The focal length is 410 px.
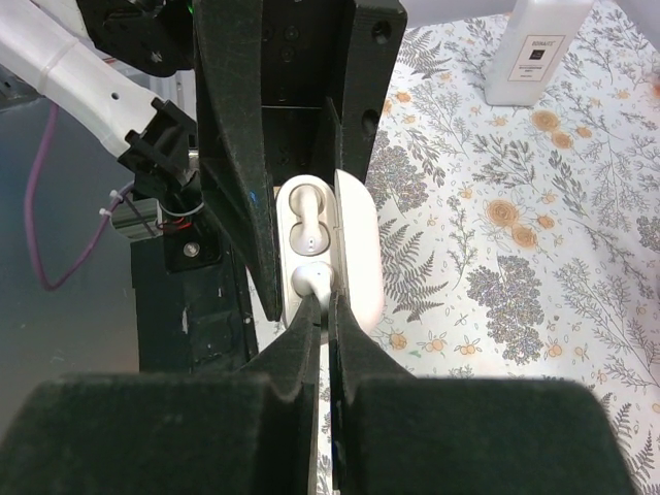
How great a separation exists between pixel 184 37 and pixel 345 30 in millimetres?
143

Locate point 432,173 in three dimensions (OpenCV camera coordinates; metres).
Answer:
(0.139, -0.107, 0.552)

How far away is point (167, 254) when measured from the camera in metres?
0.502

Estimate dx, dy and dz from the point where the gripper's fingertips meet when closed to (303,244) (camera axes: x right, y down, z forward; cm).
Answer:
(-0.9, -2.2, 0.5)

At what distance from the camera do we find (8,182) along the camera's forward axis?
21.98 inches

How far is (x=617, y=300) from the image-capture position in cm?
47.0

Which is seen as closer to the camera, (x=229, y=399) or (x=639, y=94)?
(x=229, y=399)

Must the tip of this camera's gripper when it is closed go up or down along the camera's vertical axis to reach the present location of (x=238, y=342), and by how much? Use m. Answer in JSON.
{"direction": "down", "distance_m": 0.084}

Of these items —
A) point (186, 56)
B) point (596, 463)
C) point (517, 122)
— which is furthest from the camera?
point (517, 122)

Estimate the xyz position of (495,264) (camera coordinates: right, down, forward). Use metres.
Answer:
(0.201, 0.015, 0.493)

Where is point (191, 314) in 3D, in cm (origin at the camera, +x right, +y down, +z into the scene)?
(-16.3, 7.2, 47.3)

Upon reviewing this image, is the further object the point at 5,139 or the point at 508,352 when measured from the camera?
the point at 5,139

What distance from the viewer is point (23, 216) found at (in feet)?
1.757

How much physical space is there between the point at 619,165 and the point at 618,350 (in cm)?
26.5

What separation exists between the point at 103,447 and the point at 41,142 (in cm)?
71.3

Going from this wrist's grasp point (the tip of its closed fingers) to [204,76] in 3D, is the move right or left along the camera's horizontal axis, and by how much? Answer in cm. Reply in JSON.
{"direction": "left", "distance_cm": 4.5}

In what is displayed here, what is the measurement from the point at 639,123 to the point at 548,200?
0.696 feet

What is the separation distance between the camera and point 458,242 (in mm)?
506

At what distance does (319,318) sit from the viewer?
0.121m

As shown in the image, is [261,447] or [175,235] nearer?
[261,447]

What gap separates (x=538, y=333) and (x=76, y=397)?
19.70 inches

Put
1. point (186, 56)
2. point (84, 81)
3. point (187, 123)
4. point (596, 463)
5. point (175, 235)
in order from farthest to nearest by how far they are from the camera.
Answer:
1. point (175, 235)
2. point (187, 123)
3. point (84, 81)
4. point (186, 56)
5. point (596, 463)

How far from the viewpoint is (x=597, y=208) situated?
1.719 feet

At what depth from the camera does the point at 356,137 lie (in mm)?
164

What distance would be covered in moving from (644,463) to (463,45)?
24.27 inches

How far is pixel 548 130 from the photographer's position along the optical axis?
0.581 m

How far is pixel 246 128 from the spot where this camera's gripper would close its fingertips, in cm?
7.1
